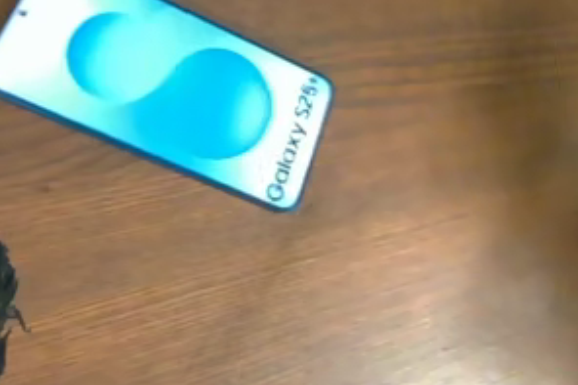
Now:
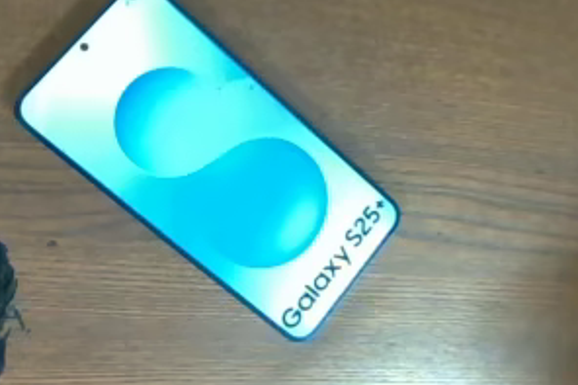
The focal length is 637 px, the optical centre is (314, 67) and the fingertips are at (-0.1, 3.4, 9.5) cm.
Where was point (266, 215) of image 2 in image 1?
[222, 112]
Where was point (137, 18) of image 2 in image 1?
out of view
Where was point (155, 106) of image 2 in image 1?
[99, 46]
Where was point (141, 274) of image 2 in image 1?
[132, 195]
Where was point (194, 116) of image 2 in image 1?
[135, 46]
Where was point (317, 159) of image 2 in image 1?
[249, 57]
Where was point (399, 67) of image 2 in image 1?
out of view
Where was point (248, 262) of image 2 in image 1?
[221, 154]
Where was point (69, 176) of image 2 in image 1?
[44, 127]
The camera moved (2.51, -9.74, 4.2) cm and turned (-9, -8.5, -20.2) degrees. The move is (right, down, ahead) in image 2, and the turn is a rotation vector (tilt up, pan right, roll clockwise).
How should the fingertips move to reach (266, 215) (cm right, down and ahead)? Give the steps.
Match in image 1: (222, 112)
Lens distortion: small
Corrected for the turn = (222, 112) rotated by (9, 8.5, 20.2) degrees = (323, -4)
Parallax in y = -4 - 215 = -219 px
Pixels from centre = -4 - 67 = -71 px
Depth = (focal length * move down - pixels from centre * move ahead) / parallax = (637 * (-9.74) - (-71) * 4.2) / (-219) = (-6204.38 - (-298.2)) / (-219) = -5906.18 / (-219) = 27.0 cm
Right of the camera = (x - centre x) * depth / focal length = (266 - 314) * 27.0 / 637 = -2.0 cm
Down from the camera = (y - centre y) * depth / focal length = (215 - 67) * 27.0 / 637 = 6.3 cm
From the fingertips = (right, down, depth) - fingertips = (-2.0, 6.3, 27.0) - (-0.1, 3.4, 9.5) = (-1.9, 2.9, 17.5) cm
If I closed now, would that point be between the fingertips? no
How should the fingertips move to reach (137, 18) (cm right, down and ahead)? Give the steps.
Match in image 1: out of view, so can't triangulate
Depth ~ 25.6 cm
Right of the camera = (x - centre x) * depth / focal length = (137 - 314) * 25.6 / 637 = -7.1 cm
Down from the camera = (y - centre y) * depth / focal length = (18 - 67) * 25.6 / 637 = -2.0 cm
From the fingertips = (right, down, depth) - fingertips = (-7.1, -2.0, 25.6) - (-0.1, 3.4, 9.5) = (-7.0, -5.4, 16.1) cm
If I closed now, would that point be between the fingertips? no
